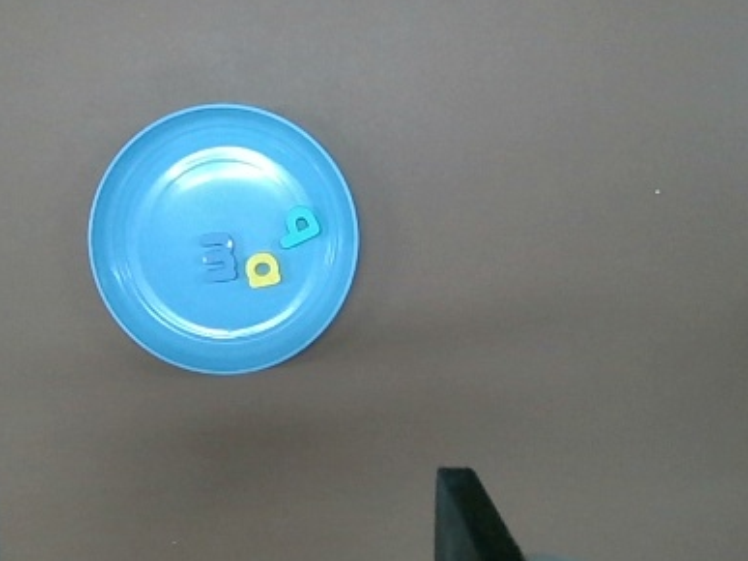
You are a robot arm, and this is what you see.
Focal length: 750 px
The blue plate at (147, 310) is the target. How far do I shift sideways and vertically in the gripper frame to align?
Left 7.8 centimeters and down 5.3 centimeters.
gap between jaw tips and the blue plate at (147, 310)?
40.3 centimeters.
